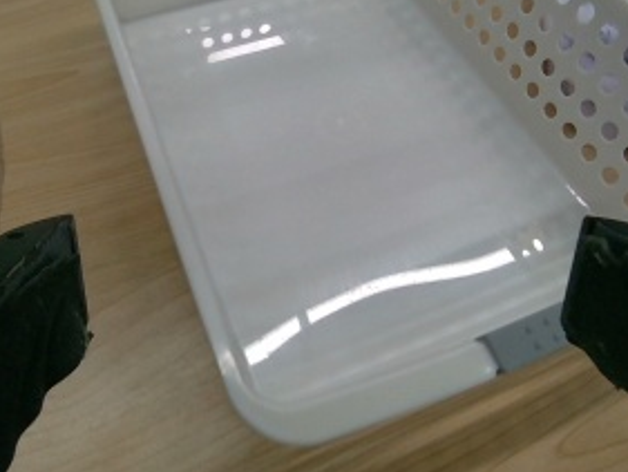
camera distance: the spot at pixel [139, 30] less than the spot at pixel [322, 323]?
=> no
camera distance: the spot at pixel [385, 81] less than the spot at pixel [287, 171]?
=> no
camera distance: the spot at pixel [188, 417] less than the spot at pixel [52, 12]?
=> yes
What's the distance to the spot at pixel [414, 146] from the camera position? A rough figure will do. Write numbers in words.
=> twenty-seven centimetres
